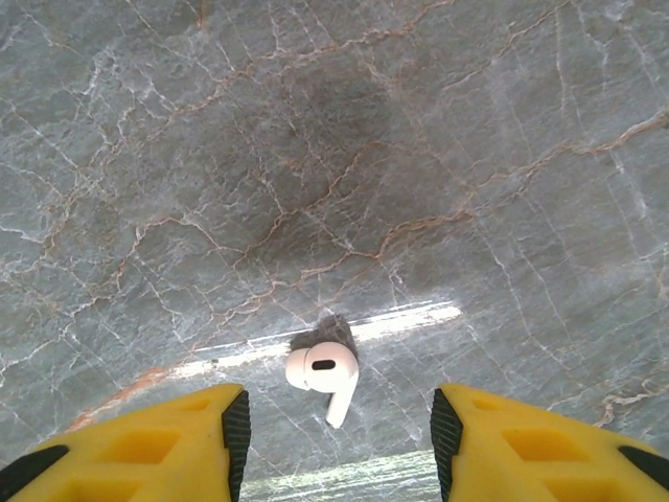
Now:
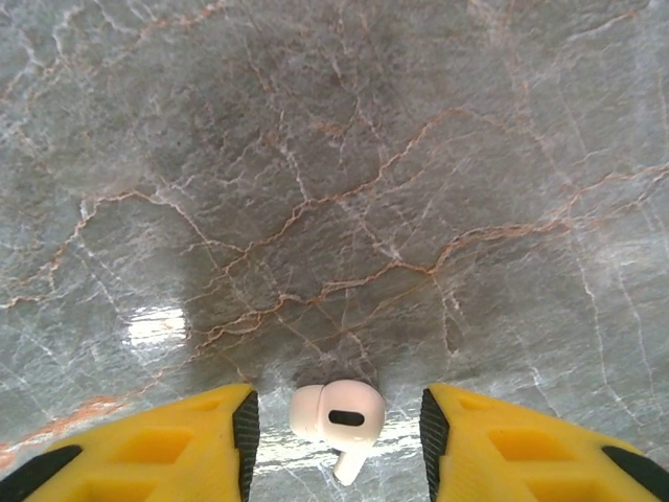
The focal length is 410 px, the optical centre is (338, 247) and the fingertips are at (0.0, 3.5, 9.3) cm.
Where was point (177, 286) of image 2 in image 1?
[201, 281]
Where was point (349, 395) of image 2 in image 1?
[330, 356]
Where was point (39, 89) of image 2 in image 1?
[109, 158]
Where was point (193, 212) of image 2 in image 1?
[208, 228]
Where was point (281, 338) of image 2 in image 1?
[276, 314]
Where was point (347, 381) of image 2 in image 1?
[327, 345]
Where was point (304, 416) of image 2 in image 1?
[298, 376]
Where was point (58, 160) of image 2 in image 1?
[120, 202]
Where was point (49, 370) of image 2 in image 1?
[118, 350]
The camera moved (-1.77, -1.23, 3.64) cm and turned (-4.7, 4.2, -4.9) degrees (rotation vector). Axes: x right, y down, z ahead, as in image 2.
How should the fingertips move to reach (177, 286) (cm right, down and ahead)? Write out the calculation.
Match in image 1: (201, 281)
Lens distortion: small
With the camera's turn undone = (201, 281) rotated by (4.7, -4.2, 4.9) degrees = (166, 234)
Parallax in y = 234 - 286 = -52 px
Pixels from centre = 234 - 247 = -13 px
Depth = (focal length * move down - pixels from centre * move ahead) / parallax = (410 * (-1.23) - (-13) * 3.64) / (-52) = (-504.3 - (-47.32)) / (-52) = -456.98 / (-52) = 8.8 cm
Right of the camera = (x - centre x) * depth / focal length = (177 - 338) * 8.8 / 410 = -3.5 cm
Down from the camera = (y - centre y) * depth / focal length = (286 - 247) * 8.8 / 410 = 0.8 cm
Offset = (right, down, depth) - fingertips = (-3.5, 0.8, 8.8) - (0.0, 3.5, 9.3) = (-3.5, -2.7, -0.5) cm
Between the fingers? no
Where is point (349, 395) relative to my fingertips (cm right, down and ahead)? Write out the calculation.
Match in image 1: (330, 356)
Lens distortion: small
With the camera's turn undone = (330, 356) rotated by (4.7, -4.2, 4.9) degrees = (293, 319)
Parallax in y = 319 - 395 = -76 px
Pixels from centre = 319 - 247 = 72 px
Depth = (focal length * move down - pixels from centre * move ahead) / parallax = (410 * (-1.23) - 72 * 3.64) / (-76) = (-504.3 - 262.08) / (-76) = -766.38 / (-76) = 10.1 cm
Right of the camera = (x - centre x) * depth / focal length = (349 - 338) * 10.1 / 410 = 0.3 cm
Down from the camera = (y - centre y) * depth / focal length = (395 - 247) * 10.1 / 410 = 3.6 cm
Offset = (right, down, depth) - fingertips = (0.3, 3.6, 10.1) - (0.0, 3.5, 9.3) = (0.3, 0.1, 0.8) cm
Between the fingers? maybe
